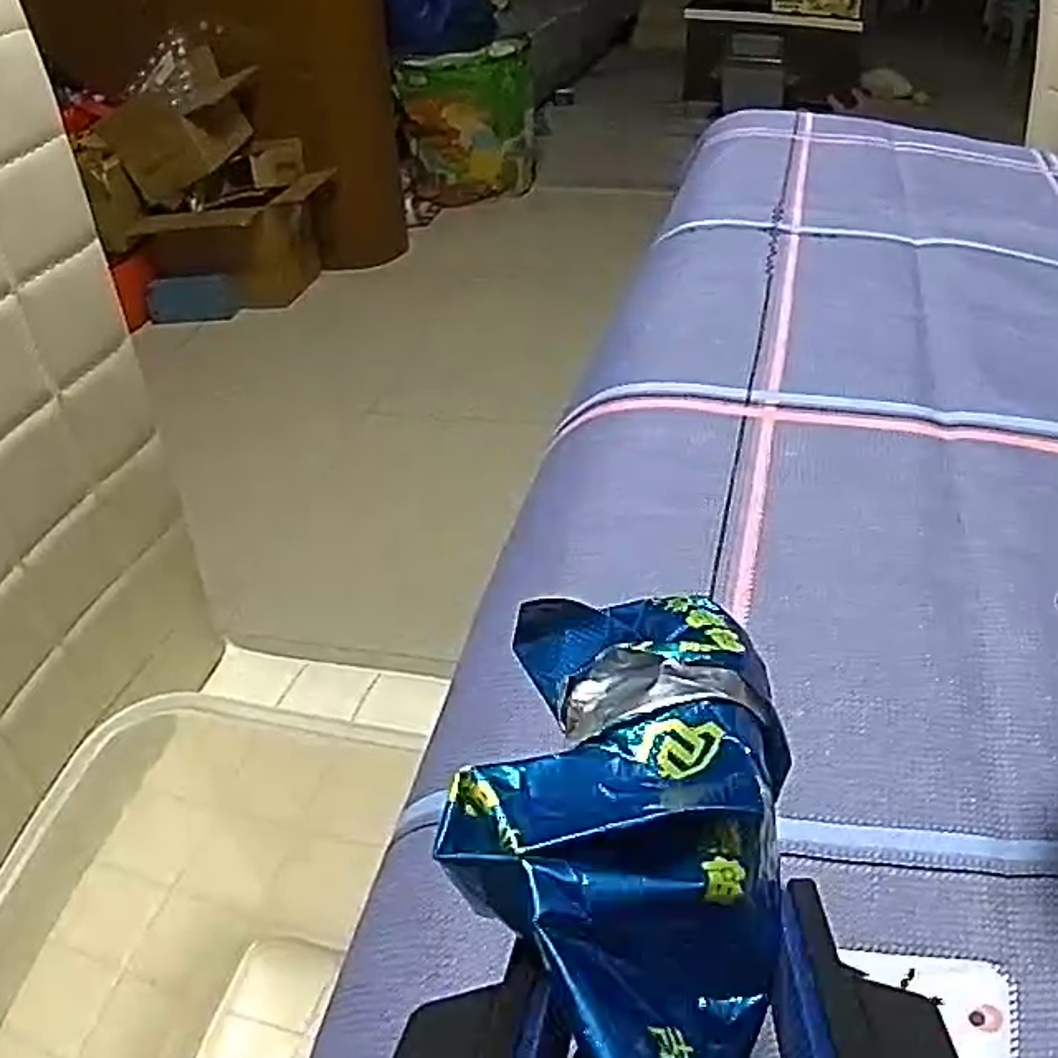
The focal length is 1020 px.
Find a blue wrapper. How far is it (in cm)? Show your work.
Pixel: (630, 857)
Edges: (450, 875), (780, 889)
Apparent span = sqrt((780 - 450)**2 + (889 - 875)**2) = 330 px
Real span ~ 3.4 cm
Distance = focal length * real span / apparent span = 1020 * 3.4 / 330 = 10.5 cm
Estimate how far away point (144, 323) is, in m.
2.05
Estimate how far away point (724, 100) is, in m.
2.97
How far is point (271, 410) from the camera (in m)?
1.75
